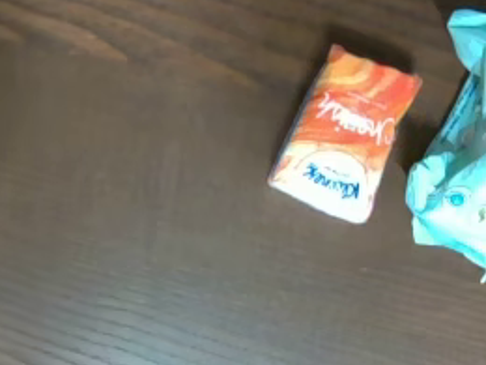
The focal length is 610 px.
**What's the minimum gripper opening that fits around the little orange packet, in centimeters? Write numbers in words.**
five centimetres

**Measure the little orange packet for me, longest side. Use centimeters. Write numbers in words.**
seven centimetres

